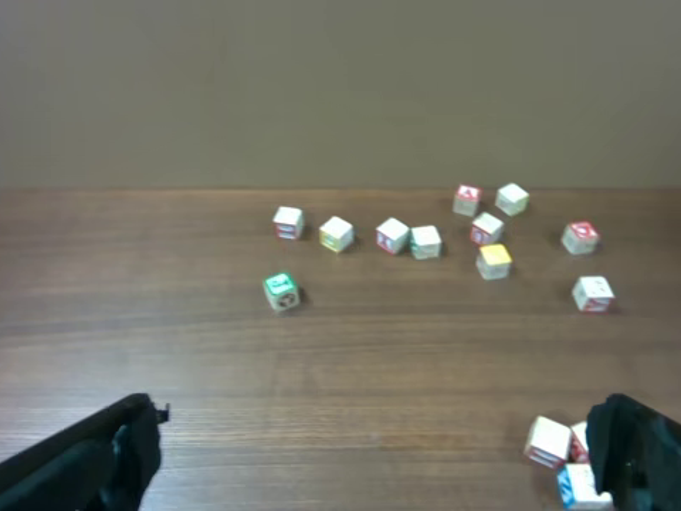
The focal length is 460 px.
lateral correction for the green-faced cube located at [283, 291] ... left
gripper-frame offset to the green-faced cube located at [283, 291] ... 11.2 cm to the left; 19.2 cm down; 37.7 cm forward
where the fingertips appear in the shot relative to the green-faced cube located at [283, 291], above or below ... below
